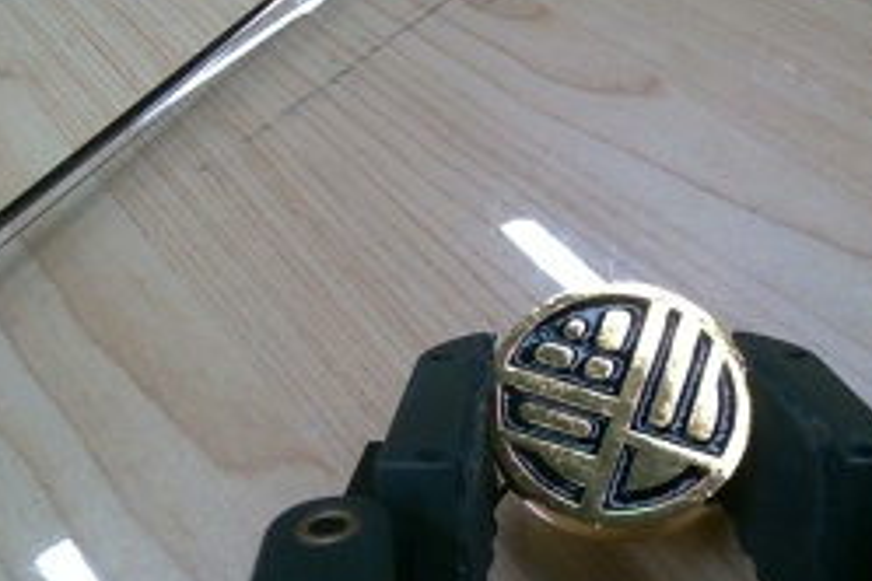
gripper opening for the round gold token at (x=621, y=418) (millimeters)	26
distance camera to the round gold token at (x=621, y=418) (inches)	3.0
